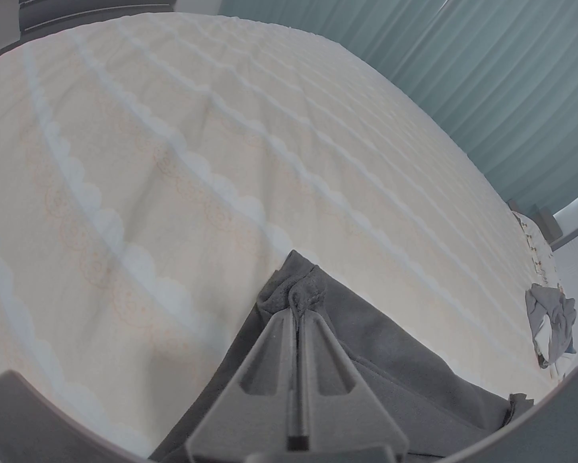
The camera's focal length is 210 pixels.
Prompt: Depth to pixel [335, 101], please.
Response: About 12.4 inches

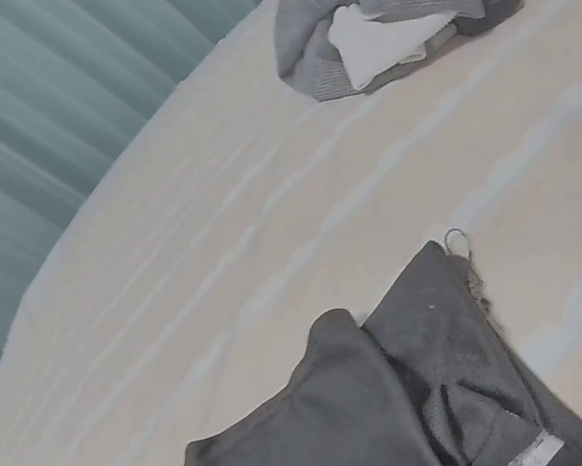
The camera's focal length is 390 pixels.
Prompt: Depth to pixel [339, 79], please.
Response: About 13.6 inches

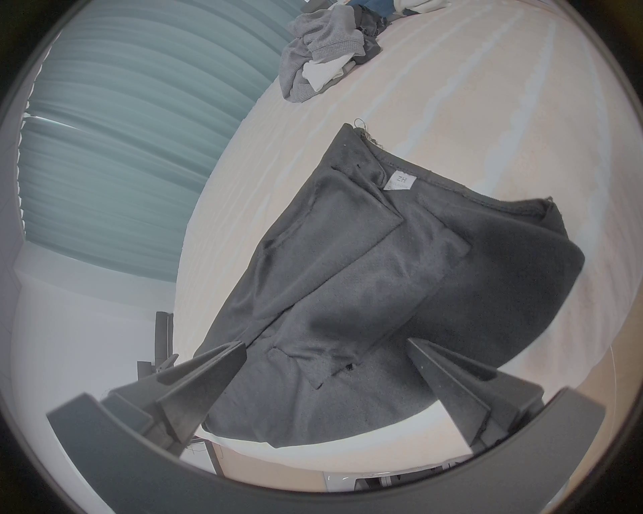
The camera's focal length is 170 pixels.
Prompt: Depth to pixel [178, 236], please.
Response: About 63.5 inches

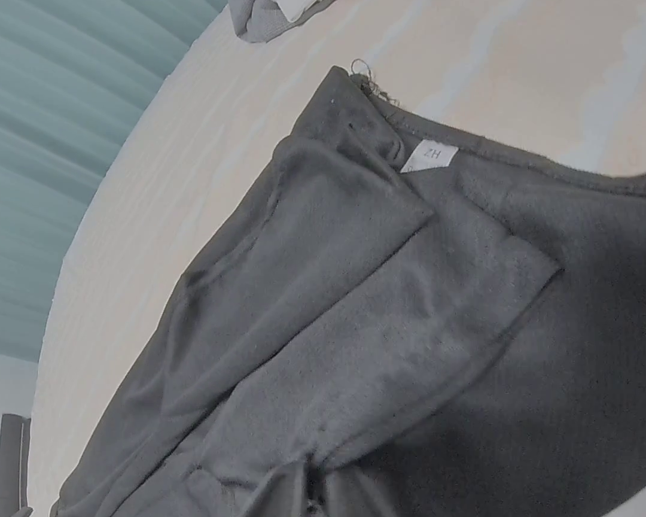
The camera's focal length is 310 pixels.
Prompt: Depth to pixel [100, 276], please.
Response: About 18.9 inches

